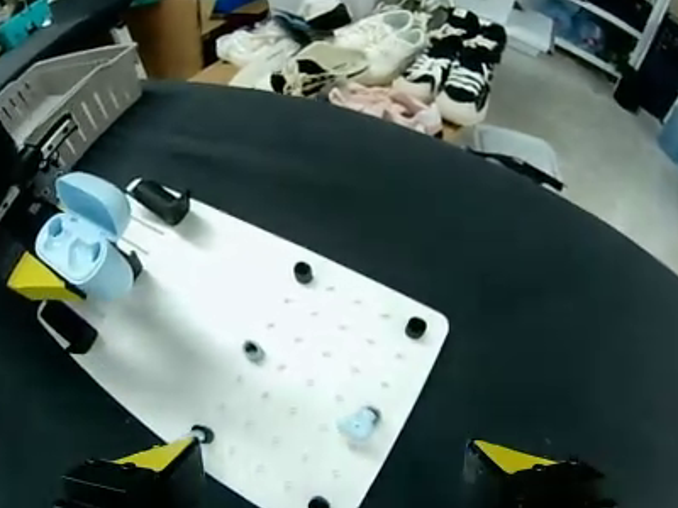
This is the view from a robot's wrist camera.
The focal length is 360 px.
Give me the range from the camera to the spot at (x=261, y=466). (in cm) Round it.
17
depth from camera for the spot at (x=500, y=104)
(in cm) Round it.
164
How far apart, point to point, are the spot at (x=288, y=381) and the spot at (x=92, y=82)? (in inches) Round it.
16
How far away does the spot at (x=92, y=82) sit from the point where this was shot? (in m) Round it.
0.31
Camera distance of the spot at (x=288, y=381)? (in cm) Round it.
20
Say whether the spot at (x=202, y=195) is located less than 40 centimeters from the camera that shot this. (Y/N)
Y.
